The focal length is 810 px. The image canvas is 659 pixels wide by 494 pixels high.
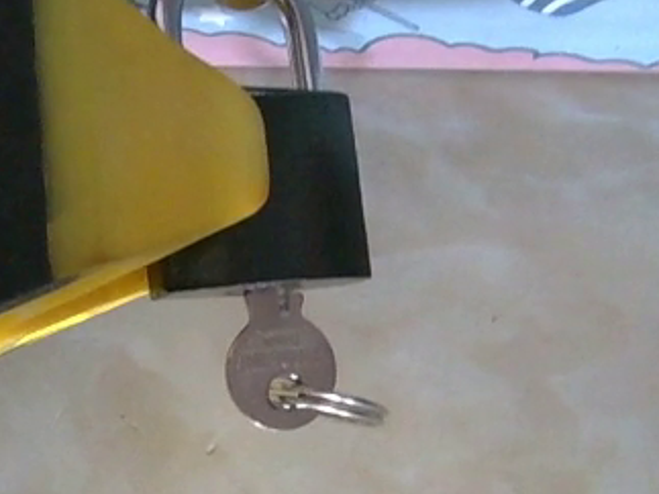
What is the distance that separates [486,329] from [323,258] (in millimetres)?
43

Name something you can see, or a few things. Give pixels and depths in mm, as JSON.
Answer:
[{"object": "padlock", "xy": [290, 196], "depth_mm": 111}, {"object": "key", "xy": [272, 364], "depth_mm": 115}]

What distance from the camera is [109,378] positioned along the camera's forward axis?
0.15 m

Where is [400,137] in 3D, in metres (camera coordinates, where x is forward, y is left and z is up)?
(0.155, -0.014, 0.021)

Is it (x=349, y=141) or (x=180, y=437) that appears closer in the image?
(x=349, y=141)

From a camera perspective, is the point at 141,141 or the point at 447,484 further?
the point at 447,484

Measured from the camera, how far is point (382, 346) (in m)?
0.14

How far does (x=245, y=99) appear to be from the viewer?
10.4cm

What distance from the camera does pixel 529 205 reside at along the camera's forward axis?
146mm

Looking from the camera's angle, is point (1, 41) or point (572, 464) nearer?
point (1, 41)

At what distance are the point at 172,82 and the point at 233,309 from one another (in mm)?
69

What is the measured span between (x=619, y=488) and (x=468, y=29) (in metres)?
0.08

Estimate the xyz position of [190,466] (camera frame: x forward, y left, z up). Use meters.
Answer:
(0.147, 0.026, -0.041)

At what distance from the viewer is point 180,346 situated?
15.4cm

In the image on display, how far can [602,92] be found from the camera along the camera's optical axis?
0.15 meters

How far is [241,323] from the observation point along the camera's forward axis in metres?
0.15

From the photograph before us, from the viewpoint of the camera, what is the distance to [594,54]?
0.14 metres

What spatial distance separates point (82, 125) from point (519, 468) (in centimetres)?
9.2
